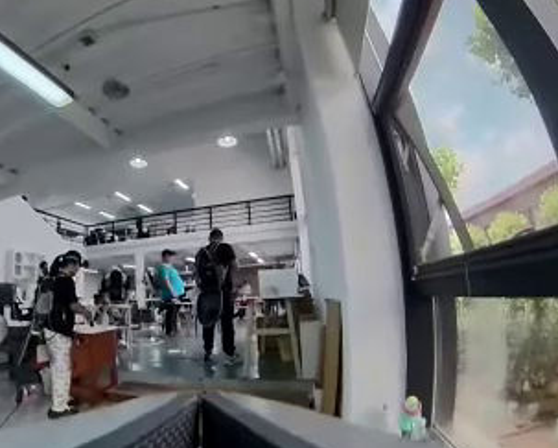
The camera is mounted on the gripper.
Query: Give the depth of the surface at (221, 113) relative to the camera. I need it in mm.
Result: Approximately 2634 mm.
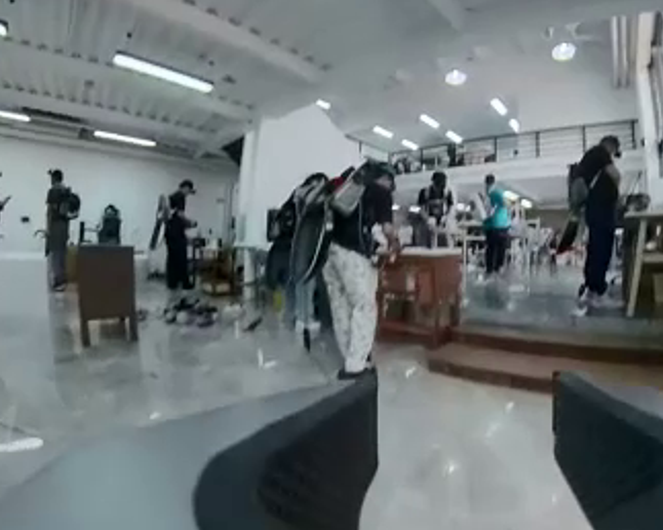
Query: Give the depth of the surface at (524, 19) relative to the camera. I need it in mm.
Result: Approximately 1662 mm.
